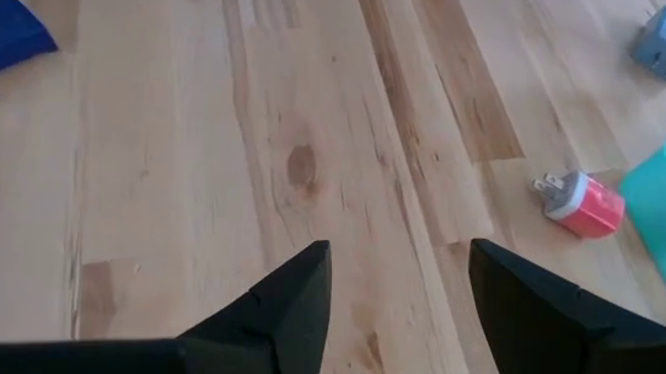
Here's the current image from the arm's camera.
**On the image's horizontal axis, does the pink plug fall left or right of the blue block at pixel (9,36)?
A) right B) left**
A) right

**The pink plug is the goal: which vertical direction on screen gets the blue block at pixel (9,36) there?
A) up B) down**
B) down

